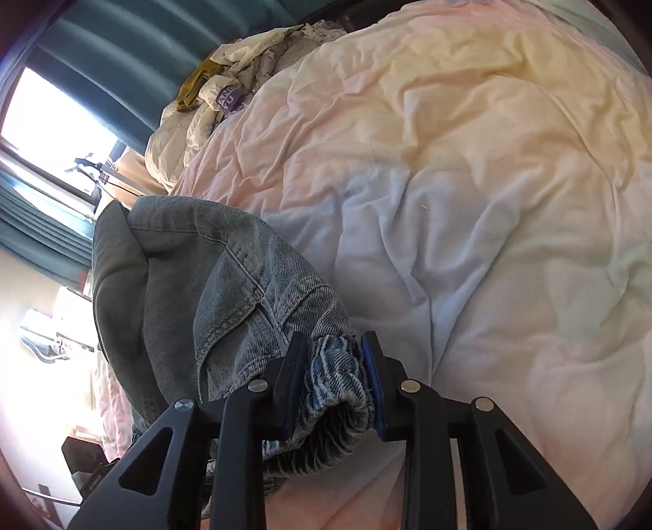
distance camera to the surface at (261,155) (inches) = 10.4
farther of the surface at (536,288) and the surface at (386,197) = surface at (386,197)
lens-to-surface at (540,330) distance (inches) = 3.9
